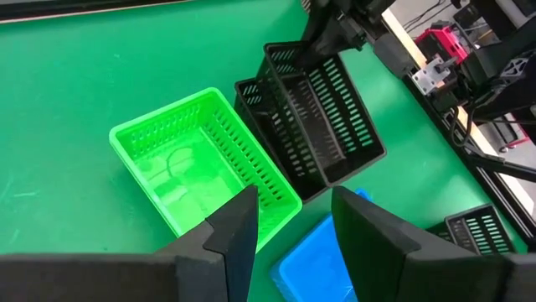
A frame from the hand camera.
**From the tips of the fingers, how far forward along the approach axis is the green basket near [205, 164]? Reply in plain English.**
18.3 centimeters forward.

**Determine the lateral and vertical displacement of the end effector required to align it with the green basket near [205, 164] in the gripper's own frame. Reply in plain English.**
Go 8.3 centimeters left and 5.9 centimeters down.

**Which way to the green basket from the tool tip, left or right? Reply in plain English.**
My answer: left.

